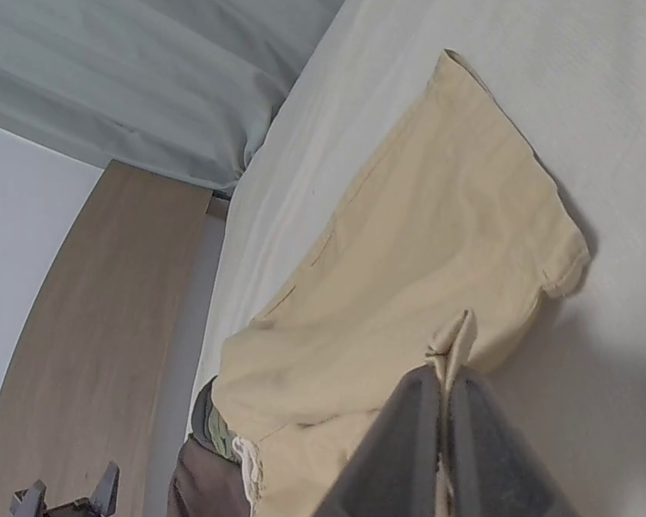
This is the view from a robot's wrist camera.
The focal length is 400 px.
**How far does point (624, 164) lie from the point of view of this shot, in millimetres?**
123 millimeters

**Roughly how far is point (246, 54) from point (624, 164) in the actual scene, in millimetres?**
1179 millimeters

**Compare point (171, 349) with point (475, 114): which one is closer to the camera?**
point (475, 114)

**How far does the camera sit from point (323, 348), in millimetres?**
249 millimeters

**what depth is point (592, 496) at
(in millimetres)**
116 millimeters

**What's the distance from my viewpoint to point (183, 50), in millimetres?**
1094 millimeters

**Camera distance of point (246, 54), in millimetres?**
1100 millimeters

